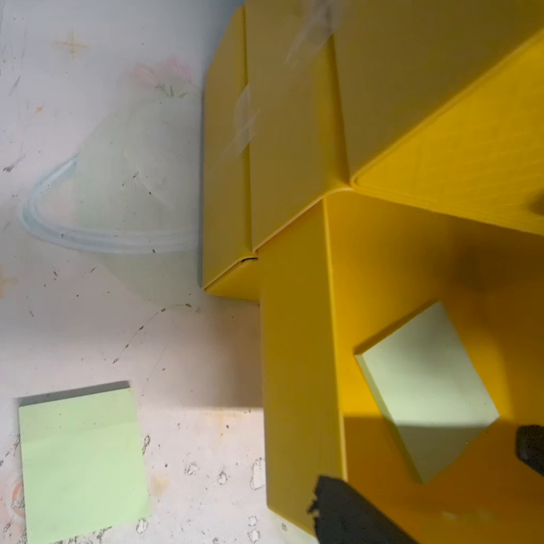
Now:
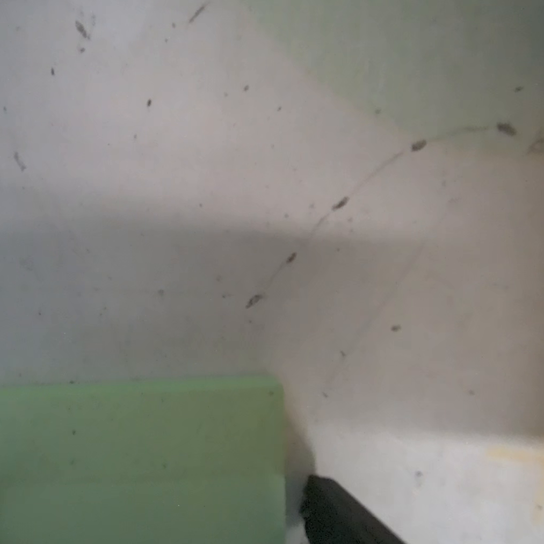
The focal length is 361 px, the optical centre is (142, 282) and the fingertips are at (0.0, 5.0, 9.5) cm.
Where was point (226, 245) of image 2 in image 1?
[104, 341]
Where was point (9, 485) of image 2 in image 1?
[34, 439]
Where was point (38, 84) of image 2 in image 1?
[39, 289]
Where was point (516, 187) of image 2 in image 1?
[193, 322]
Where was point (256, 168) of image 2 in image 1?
[113, 316]
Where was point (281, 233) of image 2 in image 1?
[123, 337]
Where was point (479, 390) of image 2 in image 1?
[194, 391]
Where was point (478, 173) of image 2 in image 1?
[182, 318]
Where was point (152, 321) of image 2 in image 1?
[79, 369]
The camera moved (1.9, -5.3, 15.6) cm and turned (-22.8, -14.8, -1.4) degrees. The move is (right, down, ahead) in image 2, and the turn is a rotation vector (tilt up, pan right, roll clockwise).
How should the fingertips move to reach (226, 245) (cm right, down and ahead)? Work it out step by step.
Match in image 1: (104, 341)
Lens distortion: small, but non-square pixels can throw off triangulation
Estimated depth ~ 8.6 cm
Right of the camera = (x - centre x) * depth / focal length = (226 - 142) * 8.6 / 361 = 2.0 cm
Down from the camera = (y - centre y) * depth / focal length = (245 - 282) * 8.6 / 361 = -0.9 cm
Offset = (right, down, depth) - fingertips = (2.0, -0.9, 8.6) - (0.0, 5.0, 9.5) = (2.0, -5.9, -0.9) cm
If I closed now, would that point be between the fingertips? no
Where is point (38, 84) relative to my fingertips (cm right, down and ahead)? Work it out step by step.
Match in image 1: (39, 289)
Lens distortion: small
Corrected for the turn = (39, 289) rotated by (22.8, 14.8, 1.4) degrees = (134, 139)
Parallax in x = 134 - 38 = 96 px
Pixels from centre = 134 - 142 = -8 px
Depth = (focal length * move right - pixels from centre * move ahead) / parallax = (361 * 1.9 - (-8) * 15.6) / 96 = (685.9 - (-124.8)) / 96 = 810.7 / 96 = 8.4 cm
Right of the camera ~ -2.4 cm
Down from the camera ~ -4.4 cm
Offset = (right, down, depth) - fingertips = (-2.4, -4.4, 8.4) - (0.0, 5.0, 9.5) = (-2.4, -9.4, -1.1) cm
If I closed now, would that point be between the fingertips? no
